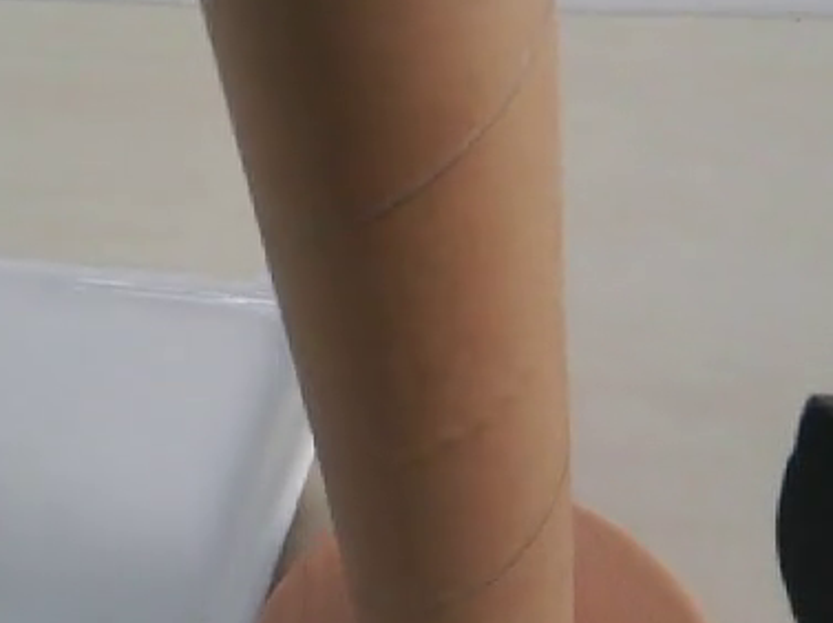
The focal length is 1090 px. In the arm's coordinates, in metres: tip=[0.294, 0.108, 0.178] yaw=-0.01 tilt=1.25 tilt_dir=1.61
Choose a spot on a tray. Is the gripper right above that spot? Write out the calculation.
Tray: at (109, 445)
Spot straight below the gripper: below the image
Error right in the image ≈ -0.115 m
Error up in the image ≈ 0.164 m
Image right, in the arm's axes = (cos(yaw), sin(yaw)) = (cos(-0.01), sin(-0.01)) = (1.000, -0.010)
Image up, in the arm's axes = (-sin(yaw), cos(yaw)) = (0.010, 1.000)
Move = error right * image right + error up * image up = -0.115 * (1.000, -0.010) + 0.164 * (0.010, 1.000) = (-0.113, 0.165) m
Goal = tip + move = (0.294, 0.108) + (-0.113, 0.165) = (0.181, 0.273) m
Distance to move = sqrt((-0.113)^2 + 0.165^2) = 0.200 m
Lined up (within 0.02 m)? 0.200 >= 0.02, so no
